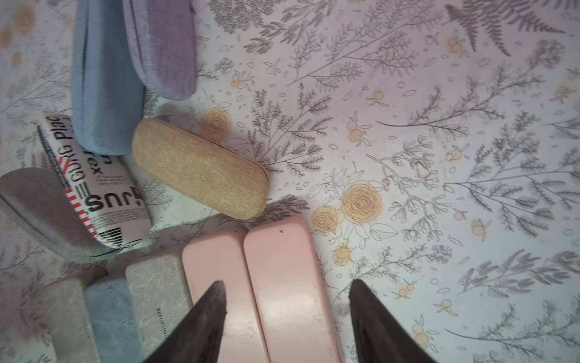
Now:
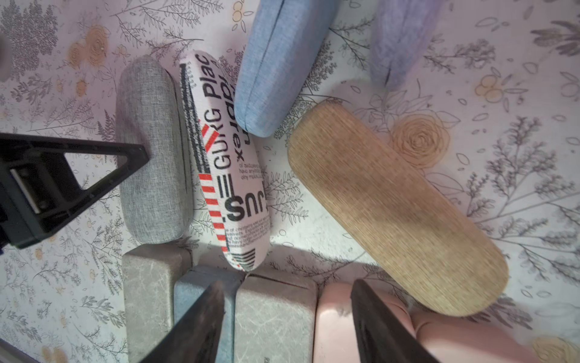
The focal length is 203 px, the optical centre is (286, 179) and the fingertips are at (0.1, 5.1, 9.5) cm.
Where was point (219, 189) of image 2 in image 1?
[79, 194]
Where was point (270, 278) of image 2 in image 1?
[154, 253]
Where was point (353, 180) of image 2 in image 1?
[168, 158]
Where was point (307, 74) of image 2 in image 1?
[140, 106]
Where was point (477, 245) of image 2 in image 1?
[237, 166]
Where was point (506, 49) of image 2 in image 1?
[237, 59]
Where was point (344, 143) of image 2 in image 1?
[155, 138]
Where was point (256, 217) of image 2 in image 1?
[120, 208]
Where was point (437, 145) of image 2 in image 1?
[225, 122]
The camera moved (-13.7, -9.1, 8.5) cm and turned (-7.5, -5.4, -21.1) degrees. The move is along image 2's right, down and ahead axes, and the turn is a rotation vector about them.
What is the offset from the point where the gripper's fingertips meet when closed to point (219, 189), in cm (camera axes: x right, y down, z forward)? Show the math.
Same point in image 1: (79, 194)
Lens distortion: small
Without the rotation = (79, 194) rotated by (7.5, 5.4, 21.1) degrees = (123, 100)
Disparity in x = 123 − 219 = -96 px
Pixels from centre = 123 − 286 = -163 px
Depth = (focal length × move right − pixels from centre × move ahead) ÷ disparity = (203 × (-13.7) − (-163) × 8.5) ÷ (-96) = (-2781.1 − (-1385.5)) ÷ (-96) = -1395.6 ÷ (-96) = 14.5 cm
Right of the camera = (x − centre x) × depth ÷ focal length = (219 − 286) × 14.5 ÷ 203 = -4.8 cm
Down from the camera = (y − centre y) × depth ÷ focal length = (189 − 179) × 14.5 ÷ 203 = 0.7 cm
Offset = (right, down, depth) − fingertips = (-4.8, 0.7, 14.5) − (0.1, 5.1, 9.5) = (-4.9, -4.4, 5.0) cm
Between the fingers? no
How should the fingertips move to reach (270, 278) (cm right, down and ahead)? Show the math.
Same point in image 1: (154, 253)
Lens distortion: small
Without the rotation = (154, 253) rotated by (7.5, 5.4, 21.1) degrees = (170, 177)
Disparity in y = 177 − 278 = -101 px
Pixels from centre = 177 − 179 = -2 px
Depth = (focal length × move down − pixels from centre × move ahead) ÷ disparity = (203 × (-9.1) − (-2) × 8.5) ÷ (-101) = (-1847.3 − (-17)) ÷ (-101) = -1830.3 ÷ (-101) = 18.1 cm
Right of the camera ≈ -1.4 cm
Down from the camera ≈ 8.2 cm
Offset = (right, down, depth) − fingertips = (-1.4, 8.2, 18.1) − (0.1, 5.1, 9.5) = (-1.5, 3.1, 8.6) cm
Between the fingers? no
